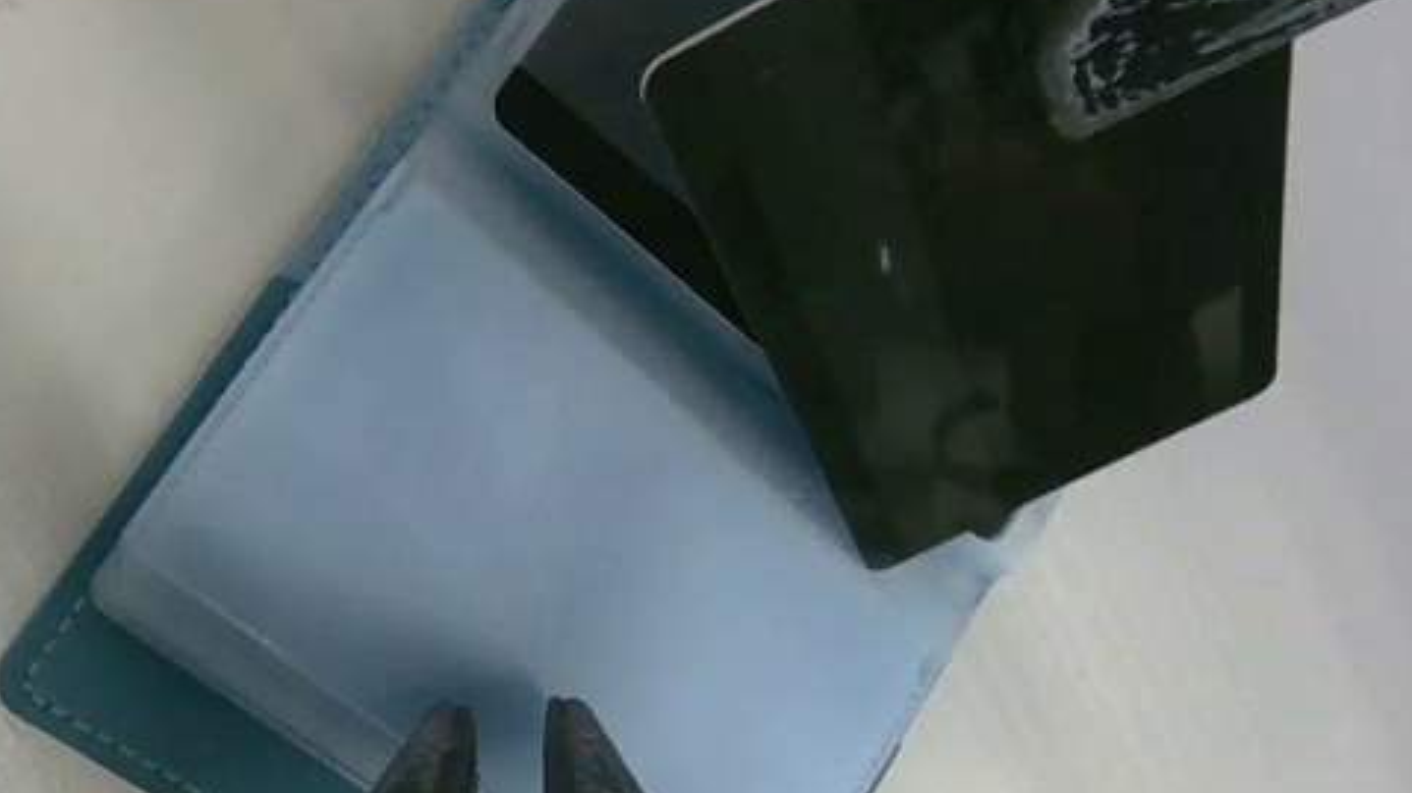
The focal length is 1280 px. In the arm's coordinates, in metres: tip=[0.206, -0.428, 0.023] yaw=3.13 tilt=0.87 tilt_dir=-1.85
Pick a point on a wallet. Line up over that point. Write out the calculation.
Wallet: at (555, 540)
Going straight down, the gripper lands at: (500, 727)
Error right in the image: about 0.007 m
Error up in the image: about 0.022 m
Image right, in the arm's axes = (cos(yaw), sin(yaw)) = (cos(3.13), sin(3.13)) = (-1.000, 0.012)
Image up, in the arm's axes = (-sin(yaw), cos(yaw)) = (-0.012, -1.000)
Move = error right * image right + error up * image up = 0.007 * (-1.000, 0.012) + 0.022 * (-0.012, -1.000) = (-0.007, -0.022) m
Goal = tip + move = (0.206, -0.428) + (-0.007, -0.022) = (0.199, -0.450) m
Length of the move = sqrt((-0.007)^2 + (-0.022)^2) = 0.023 m
Lined up before the move (within 0.02 m)? 0.023 >= 0.02, so no
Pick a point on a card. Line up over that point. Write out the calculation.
Card: at (997, 249)
Going straight down, the gripper lands at: (500, 727)
Error right in the image: about 0.040 m
Error up in the image: about 0.051 m
Image right, in the arm's axes = (cos(yaw), sin(yaw)) = (cos(3.13), sin(3.13)) = (-1.000, 0.012)
Image up, in the arm's axes = (-sin(yaw), cos(yaw)) = (-0.012, -1.000)
Move = error right * image right + error up * image up = 0.040 * (-1.000, 0.012) + 0.051 * (-0.012, -1.000) = (-0.041, -0.051) m
Goal = tip + move = (0.206, -0.428) + (-0.041, -0.051) = (0.165, -0.479) m
Length of the move = sqrt((-0.041)^2 + (-0.051)^2) = 0.065 m
Lined up before the move (within 0.02 m)? 0.065 >= 0.02, so no
